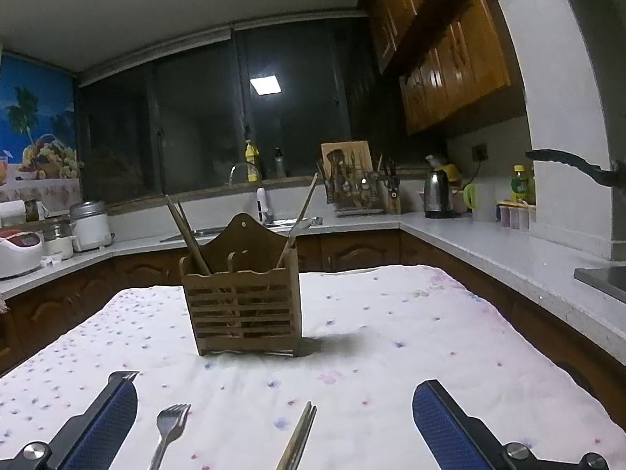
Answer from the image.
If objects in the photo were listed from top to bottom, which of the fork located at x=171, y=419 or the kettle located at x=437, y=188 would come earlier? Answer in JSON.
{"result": "the kettle"}
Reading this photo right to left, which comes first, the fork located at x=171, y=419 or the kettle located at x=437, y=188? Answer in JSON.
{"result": "the kettle"}
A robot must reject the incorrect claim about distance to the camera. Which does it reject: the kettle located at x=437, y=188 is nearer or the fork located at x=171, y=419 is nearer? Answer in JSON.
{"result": "the kettle is nearer"}
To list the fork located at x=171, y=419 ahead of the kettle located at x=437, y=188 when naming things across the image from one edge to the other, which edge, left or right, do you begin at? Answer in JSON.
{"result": "left"}
